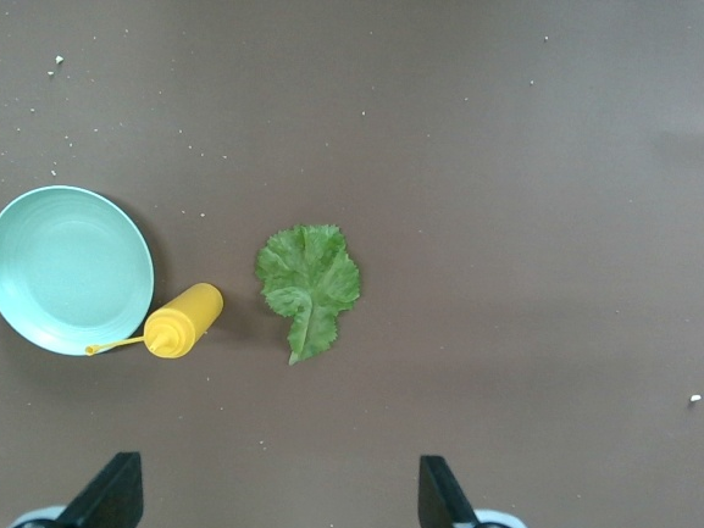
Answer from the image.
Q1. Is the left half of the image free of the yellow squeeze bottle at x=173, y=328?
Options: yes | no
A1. no

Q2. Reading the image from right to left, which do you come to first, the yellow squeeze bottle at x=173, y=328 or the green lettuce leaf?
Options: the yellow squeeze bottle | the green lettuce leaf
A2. the green lettuce leaf

